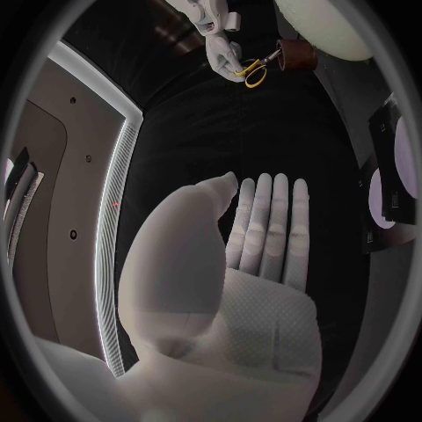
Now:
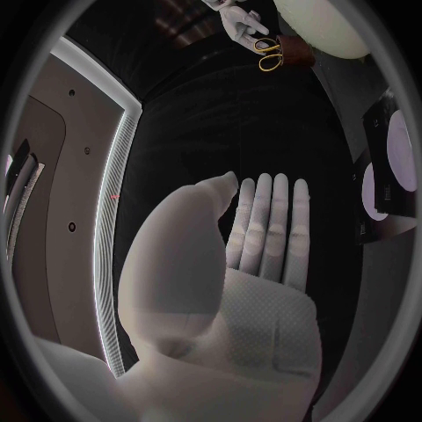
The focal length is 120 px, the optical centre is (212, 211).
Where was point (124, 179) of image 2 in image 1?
[126, 187]
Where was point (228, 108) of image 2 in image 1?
[228, 114]
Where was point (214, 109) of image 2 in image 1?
[214, 115]
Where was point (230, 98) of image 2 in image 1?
[231, 104]
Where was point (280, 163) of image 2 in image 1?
[281, 166]
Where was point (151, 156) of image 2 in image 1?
[152, 163]
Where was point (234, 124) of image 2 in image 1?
[235, 130]
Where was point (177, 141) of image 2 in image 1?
[178, 149]
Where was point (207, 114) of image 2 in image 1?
[208, 121]
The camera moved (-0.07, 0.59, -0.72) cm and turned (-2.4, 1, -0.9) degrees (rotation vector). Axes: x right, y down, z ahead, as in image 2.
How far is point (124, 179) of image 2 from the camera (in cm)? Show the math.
In image 1: (126, 187)
Lens distortion: too large to triangulate
Estimated depth ≈ 100.9 cm
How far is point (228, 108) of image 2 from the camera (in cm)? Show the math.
In image 1: (228, 114)
Lens distortion: too large to triangulate
Estimated depth ≈ 65.0 cm
